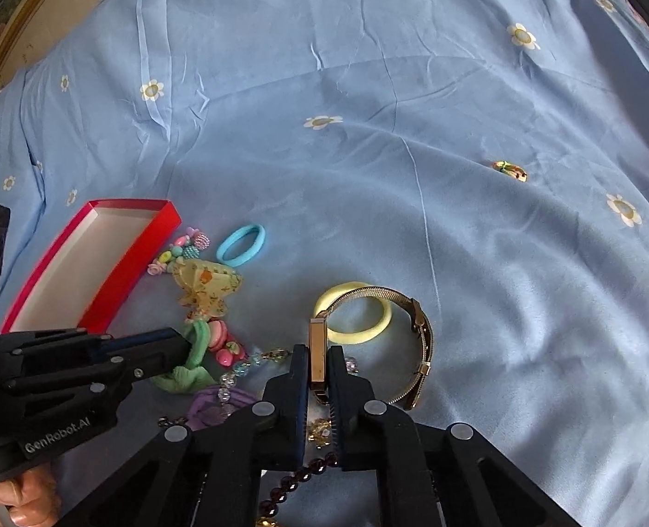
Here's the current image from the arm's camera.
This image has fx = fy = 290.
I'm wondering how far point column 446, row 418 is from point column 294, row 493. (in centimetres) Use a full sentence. The segment joining point column 294, row 493 and point column 446, row 418 has a length of 7.4 cm.
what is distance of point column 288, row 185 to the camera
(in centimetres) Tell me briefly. The depth of point column 288, row 185 is 22.0 cm.
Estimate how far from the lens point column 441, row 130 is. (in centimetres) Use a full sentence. The distance between the lens and point column 441, row 130 is 24.6 cm.
